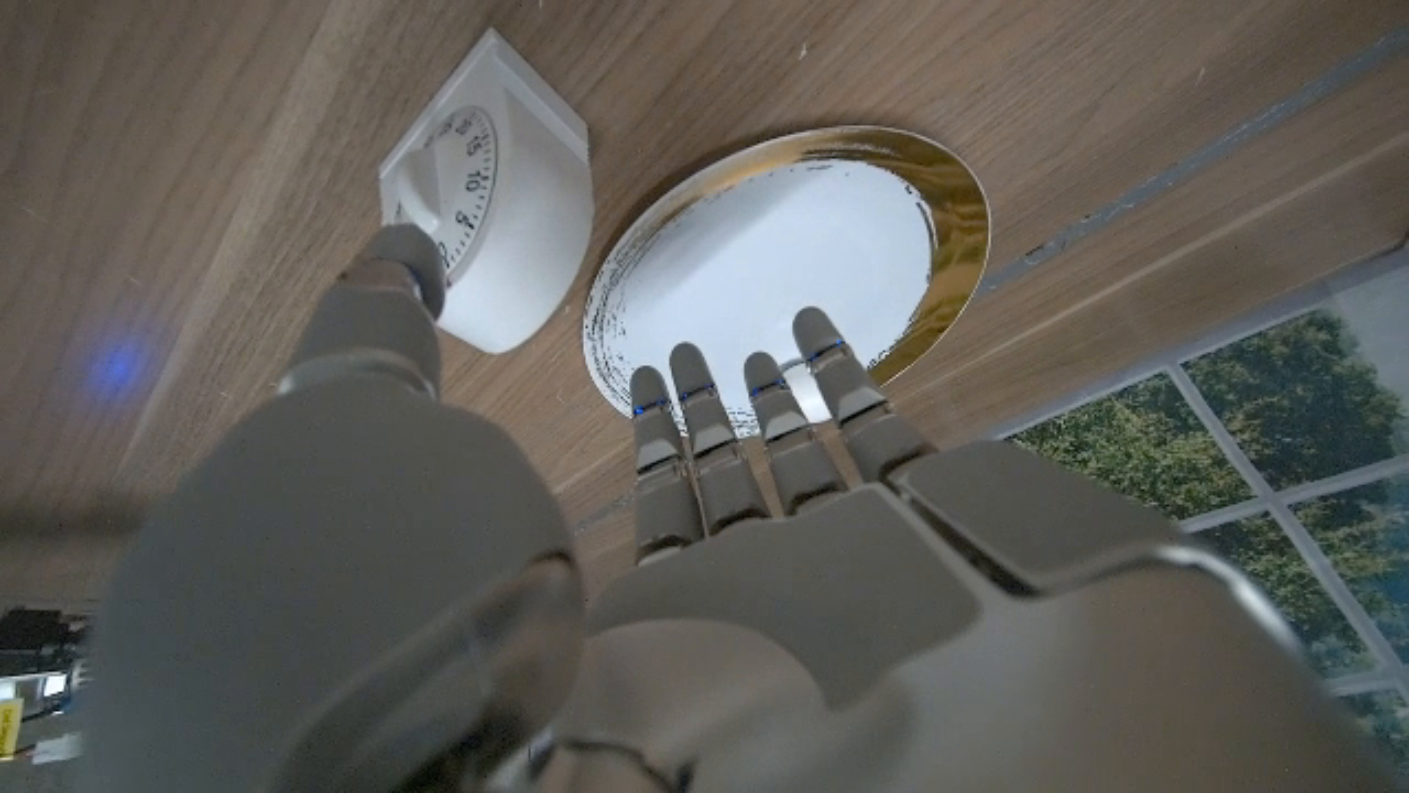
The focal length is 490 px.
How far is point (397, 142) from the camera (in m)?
0.205
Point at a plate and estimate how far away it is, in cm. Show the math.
Pixel: (828, 221)
Edge pixels: (602, 392), (967, 170)
Span in pixels = sqrt((967 - 602)^2 + (392 - 170)^2) = 427 px
Physical span ≈ 24.3 cm
Depth = focal length * physical span / span in pixels = 490 * 24.3 / 427 = 27.9 cm
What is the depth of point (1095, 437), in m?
0.515
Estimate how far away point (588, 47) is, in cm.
19.1
